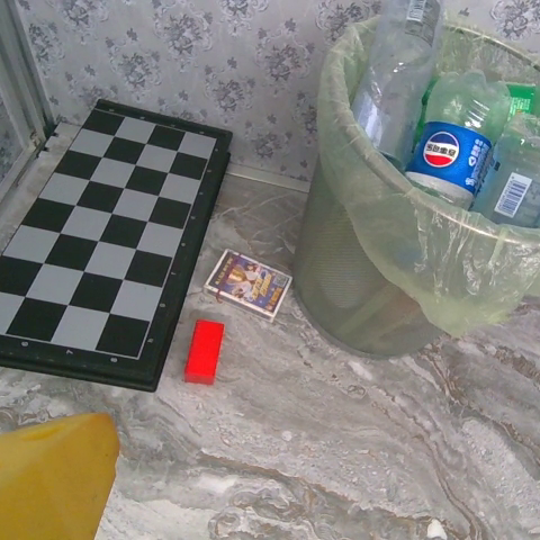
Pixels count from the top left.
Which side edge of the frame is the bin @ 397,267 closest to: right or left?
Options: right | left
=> right
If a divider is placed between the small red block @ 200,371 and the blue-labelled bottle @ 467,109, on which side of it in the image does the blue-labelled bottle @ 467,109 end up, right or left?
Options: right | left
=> right
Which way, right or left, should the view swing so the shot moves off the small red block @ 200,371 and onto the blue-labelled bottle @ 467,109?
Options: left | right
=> right
